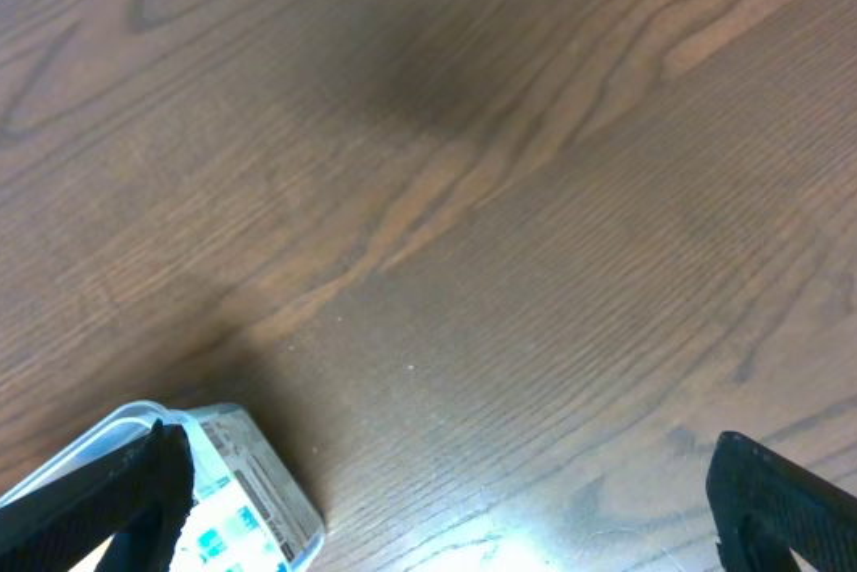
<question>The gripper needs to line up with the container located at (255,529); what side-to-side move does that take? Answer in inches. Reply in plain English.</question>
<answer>For the container located at (255,529): 4 inches to the left.</answer>
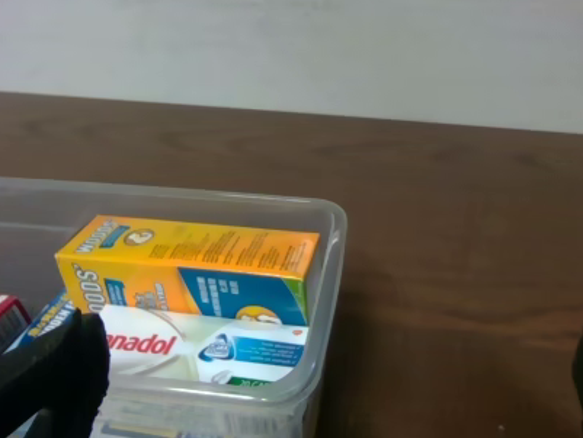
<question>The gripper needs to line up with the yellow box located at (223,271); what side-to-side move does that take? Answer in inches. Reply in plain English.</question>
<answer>For the yellow box located at (223,271): 2 inches to the left.</answer>
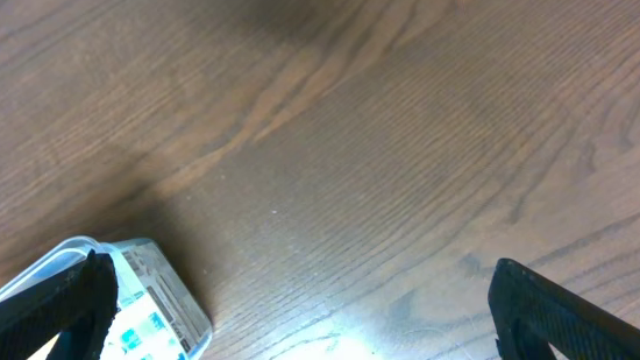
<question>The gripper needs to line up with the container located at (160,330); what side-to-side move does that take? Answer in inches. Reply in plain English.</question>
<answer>For the container located at (160,330): 4 inches to the left.</answer>
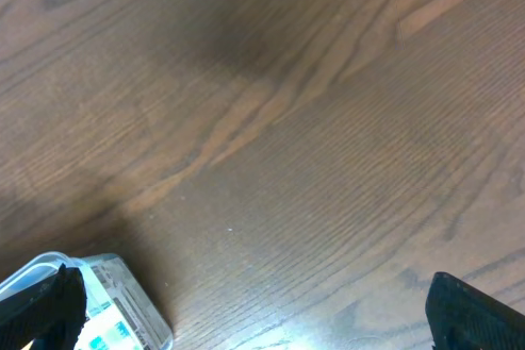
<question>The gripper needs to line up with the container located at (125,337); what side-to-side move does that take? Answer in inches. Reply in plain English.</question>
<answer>For the container located at (125,337): 4 inches to the left.</answer>
